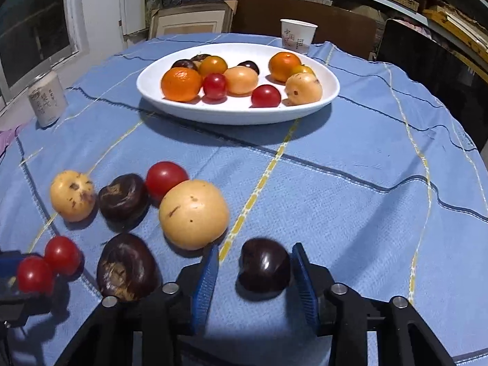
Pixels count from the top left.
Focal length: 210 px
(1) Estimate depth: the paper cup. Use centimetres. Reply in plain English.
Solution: The paper cup sits about 31.7 cm away.
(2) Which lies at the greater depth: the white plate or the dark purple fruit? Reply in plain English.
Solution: Looks like the white plate.
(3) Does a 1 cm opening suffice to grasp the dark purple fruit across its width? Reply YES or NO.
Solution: NO
